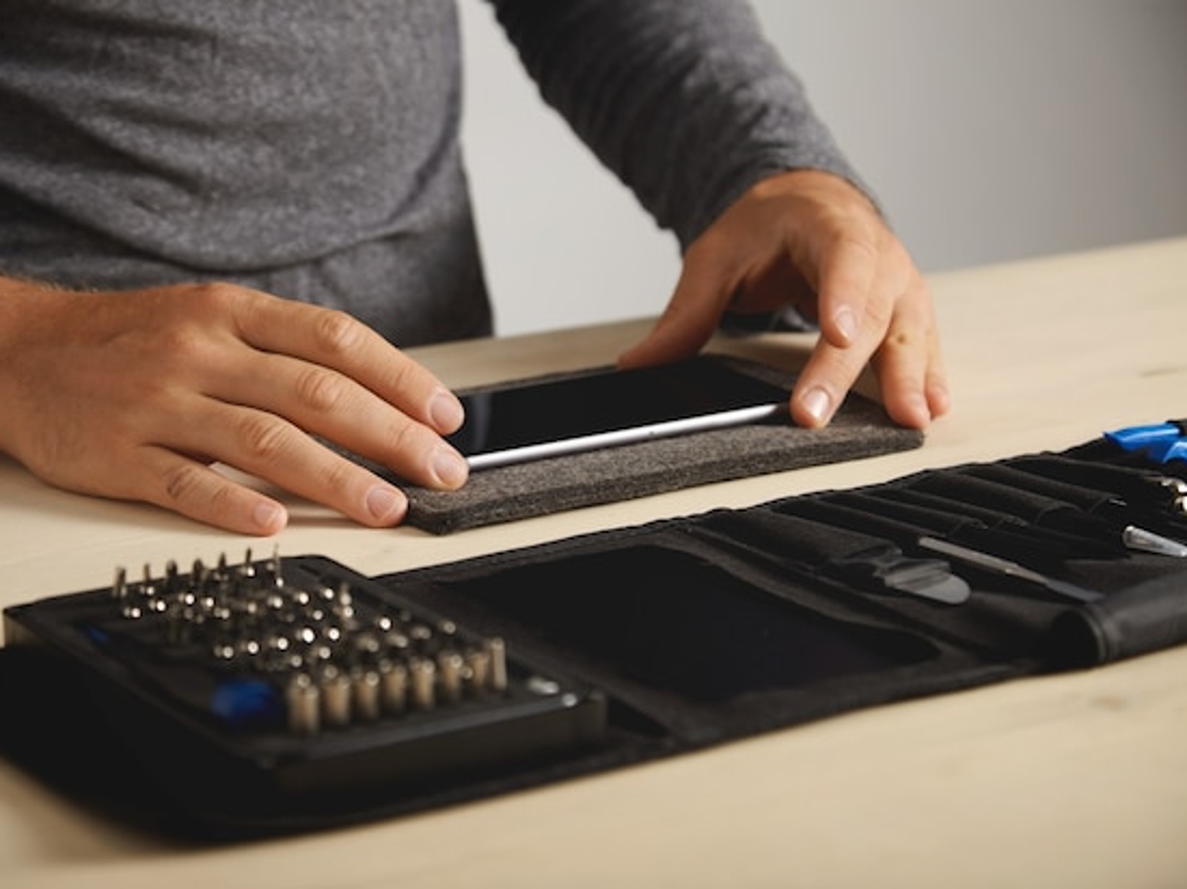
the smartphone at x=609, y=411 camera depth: 1.045 m
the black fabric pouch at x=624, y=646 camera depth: 0.827 m
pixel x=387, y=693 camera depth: 0.752 m
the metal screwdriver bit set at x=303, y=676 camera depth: 0.754 m
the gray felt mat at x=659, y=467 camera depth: 0.986 m
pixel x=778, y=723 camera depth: 0.785 m
